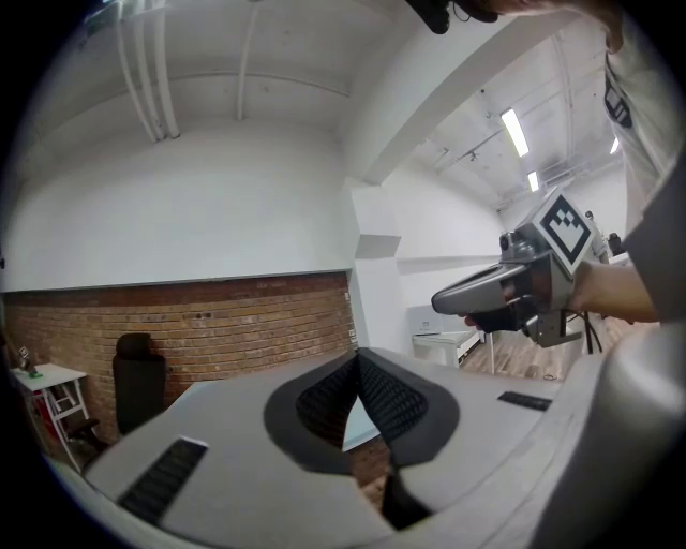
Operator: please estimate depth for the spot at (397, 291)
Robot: About 52.7 in.
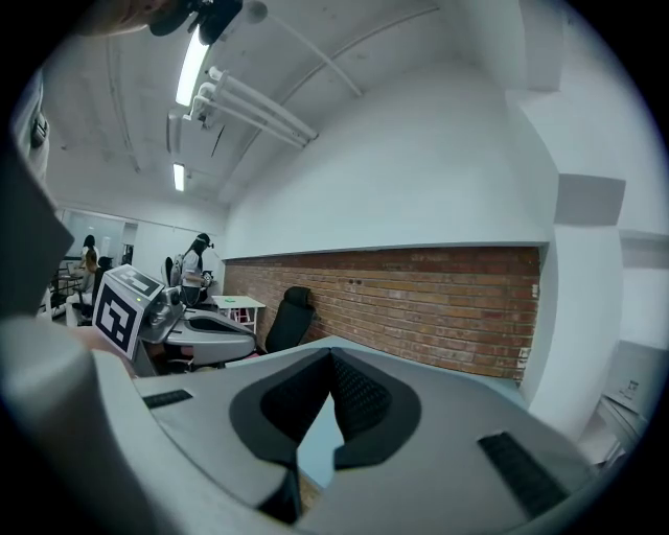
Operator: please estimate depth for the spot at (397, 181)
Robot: About 32.3 in.
